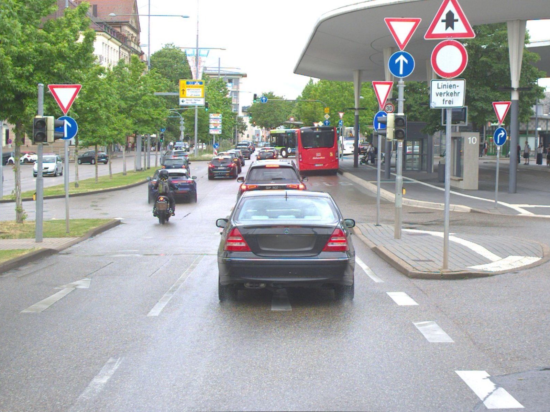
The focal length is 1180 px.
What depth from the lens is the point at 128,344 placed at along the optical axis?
36.8 feet

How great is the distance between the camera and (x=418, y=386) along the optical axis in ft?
29.6

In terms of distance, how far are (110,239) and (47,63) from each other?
610 centimetres

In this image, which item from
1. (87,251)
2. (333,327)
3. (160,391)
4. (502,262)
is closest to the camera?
(160,391)

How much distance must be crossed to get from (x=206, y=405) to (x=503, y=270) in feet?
37.7

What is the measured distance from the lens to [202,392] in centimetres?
887

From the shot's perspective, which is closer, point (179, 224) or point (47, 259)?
point (47, 259)

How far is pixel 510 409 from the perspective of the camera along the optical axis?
8128 mm

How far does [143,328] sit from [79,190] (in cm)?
4560

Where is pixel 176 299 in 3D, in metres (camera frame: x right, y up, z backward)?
(-1.25, -1.18, -14.96)

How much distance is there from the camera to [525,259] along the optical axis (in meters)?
21.0

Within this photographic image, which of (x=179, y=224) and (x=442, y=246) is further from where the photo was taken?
(x=179, y=224)

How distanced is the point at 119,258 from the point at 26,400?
45.9 feet

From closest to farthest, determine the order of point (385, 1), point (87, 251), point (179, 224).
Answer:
1. point (87, 251)
2. point (179, 224)
3. point (385, 1)

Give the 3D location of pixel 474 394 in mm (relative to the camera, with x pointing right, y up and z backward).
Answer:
(1475, -1381, -8688)

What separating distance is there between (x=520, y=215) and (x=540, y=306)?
2245 cm

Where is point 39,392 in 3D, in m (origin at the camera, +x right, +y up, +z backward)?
(-1.74, -1.37, -8.73)

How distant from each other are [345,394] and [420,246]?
14.8 metres

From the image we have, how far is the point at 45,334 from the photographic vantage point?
1184 cm

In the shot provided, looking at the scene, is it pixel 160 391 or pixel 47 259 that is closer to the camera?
pixel 160 391

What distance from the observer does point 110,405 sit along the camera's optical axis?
8162 millimetres

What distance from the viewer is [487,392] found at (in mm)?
8776

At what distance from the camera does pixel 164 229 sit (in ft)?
104
